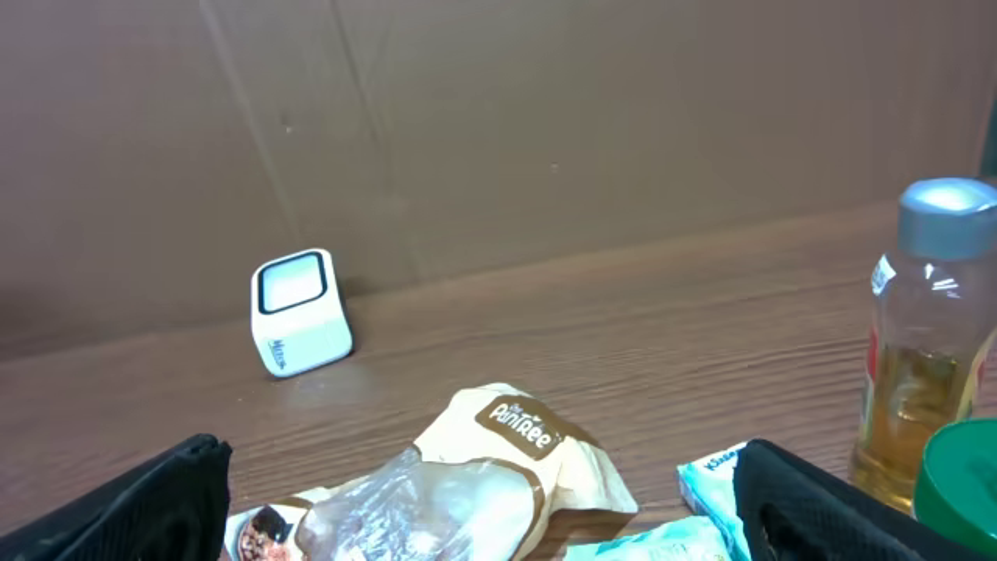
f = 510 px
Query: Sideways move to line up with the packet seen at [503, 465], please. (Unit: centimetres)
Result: Right by 0.5 centimetres.
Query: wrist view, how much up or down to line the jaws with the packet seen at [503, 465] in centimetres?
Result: Down by 15.4 centimetres.
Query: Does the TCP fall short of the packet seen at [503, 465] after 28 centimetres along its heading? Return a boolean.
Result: False
